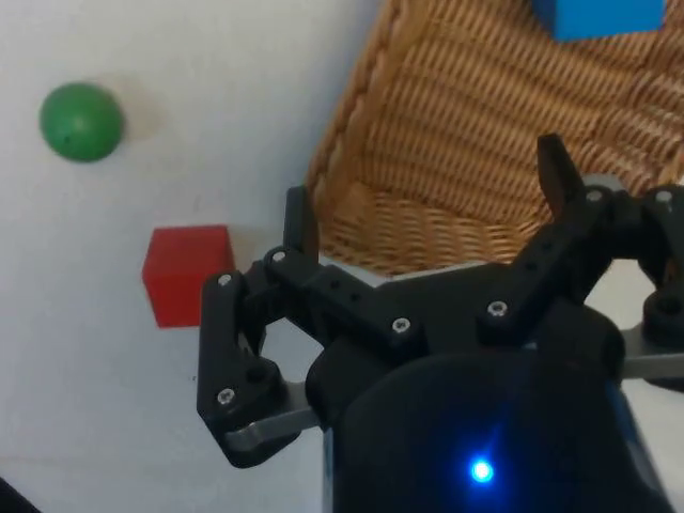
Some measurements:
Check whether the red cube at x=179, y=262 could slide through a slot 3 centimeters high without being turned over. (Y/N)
N
